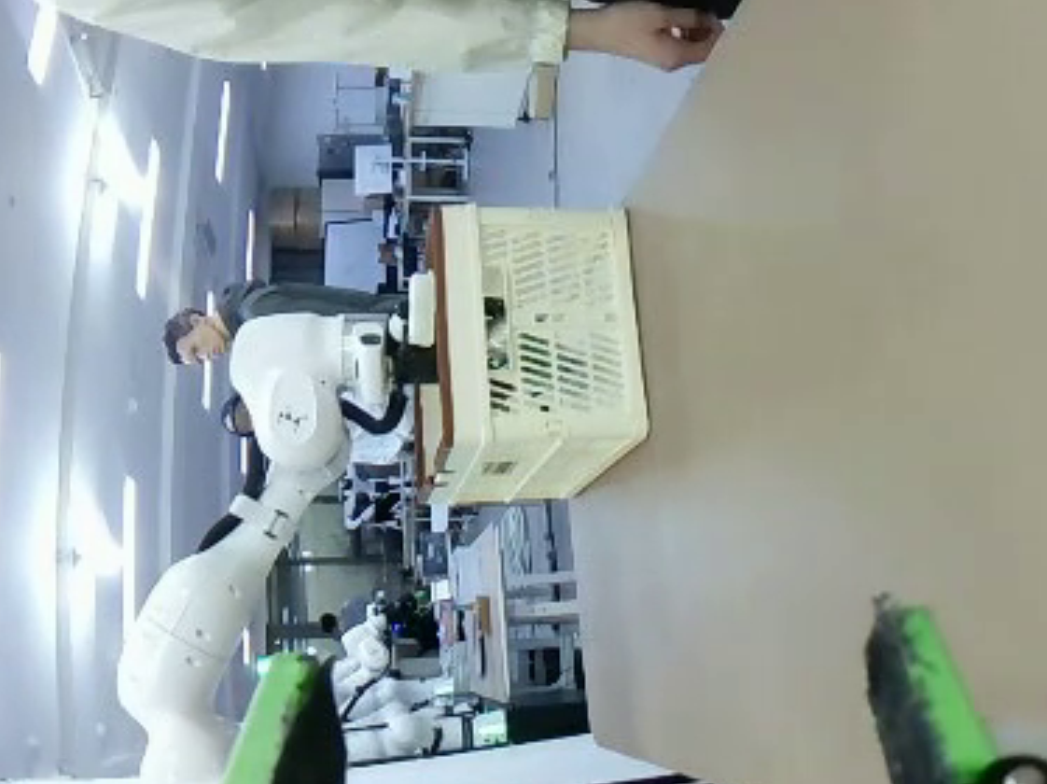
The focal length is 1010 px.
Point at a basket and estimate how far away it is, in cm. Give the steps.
Location: (544, 373)
Endpoints: (442, 353), (638, 356)
Size in the image = √((638 − 442)² + (356 − 353)²) = 196 px
Real size ≈ 20.0 cm
Depth = focal length × real size / size in the image = 1010 × 20.0 / 196 = 103.1 cm
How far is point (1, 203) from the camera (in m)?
3.207
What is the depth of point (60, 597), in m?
3.711
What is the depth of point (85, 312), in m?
4.244
